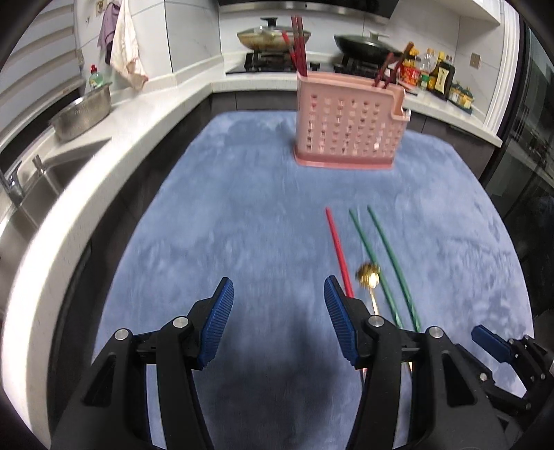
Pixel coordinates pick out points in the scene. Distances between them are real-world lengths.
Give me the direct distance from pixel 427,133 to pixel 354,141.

25.1 inches

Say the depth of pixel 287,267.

9.1 inches

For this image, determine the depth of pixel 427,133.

25.3 inches

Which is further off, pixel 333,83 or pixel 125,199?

Pixel 125,199

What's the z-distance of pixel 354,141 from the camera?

11.9 inches

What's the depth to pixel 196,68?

26.2 inches

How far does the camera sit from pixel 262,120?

17.9 inches

